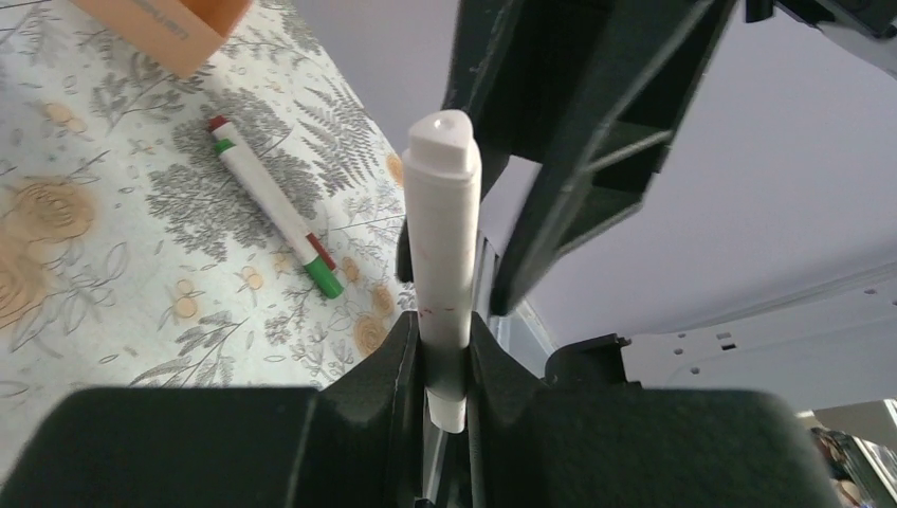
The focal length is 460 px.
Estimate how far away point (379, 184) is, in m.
0.45
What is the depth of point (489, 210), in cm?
62.3
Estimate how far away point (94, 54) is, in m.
0.24
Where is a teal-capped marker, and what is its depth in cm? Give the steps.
Location: (253, 177)
Opposite edges: (223, 138), (341, 292)
Size in the image = sqrt((341 - 223)**2 + (292 - 138)**2) = 194 px
Physical size ~ 12.3 cm
Depth = focal length * physical size / size in the image = 460 * 12.3 / 194 = 29.2 cm
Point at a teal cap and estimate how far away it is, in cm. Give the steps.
Location: (318, 270)
Opposite edges: (312, 261), (336, 296)
Size in the image = sqrt((336 - 312)**2 + (296 - 261)**2) = 42 px
Physical size ~ 2.9 cm
Depth = focal length * physical size / size in the image = 460 * 2.9 / 42 = 31.8 cm
